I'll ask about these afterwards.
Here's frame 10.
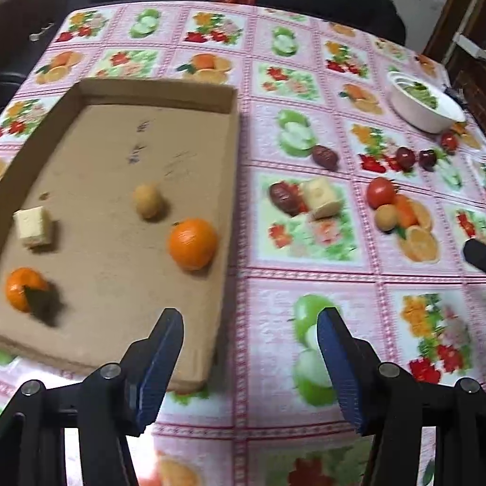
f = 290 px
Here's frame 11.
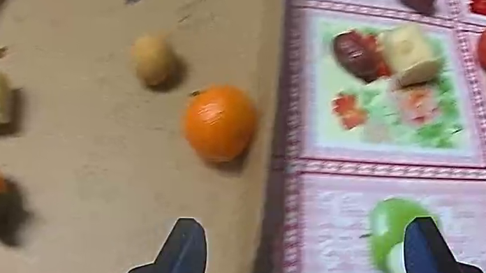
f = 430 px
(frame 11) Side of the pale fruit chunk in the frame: right.
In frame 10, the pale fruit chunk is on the right.
